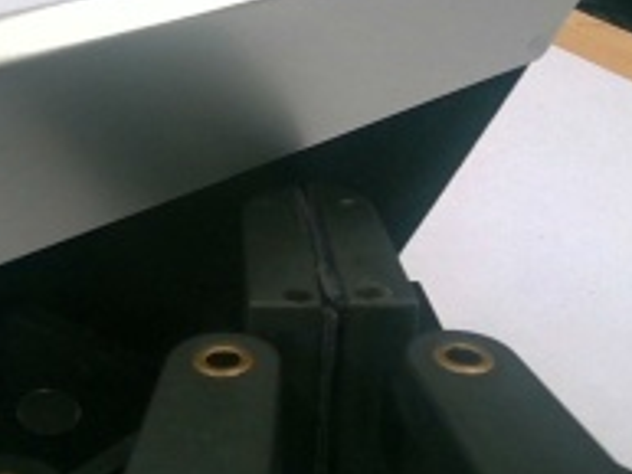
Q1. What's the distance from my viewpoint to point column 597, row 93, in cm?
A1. I'd say 35.3 cm.

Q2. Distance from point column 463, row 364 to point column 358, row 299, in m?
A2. Straight line: 0.013 m.

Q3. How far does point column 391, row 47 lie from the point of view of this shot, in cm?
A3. The camera is 9.0 cm from point column 391, row 47.

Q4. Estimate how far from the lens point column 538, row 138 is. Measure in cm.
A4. Roughly 32.0 cm from the viewpoint.

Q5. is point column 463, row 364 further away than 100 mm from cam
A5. No.

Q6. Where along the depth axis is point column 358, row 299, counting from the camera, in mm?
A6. The camera is 79 mm from point column 358, row 299.

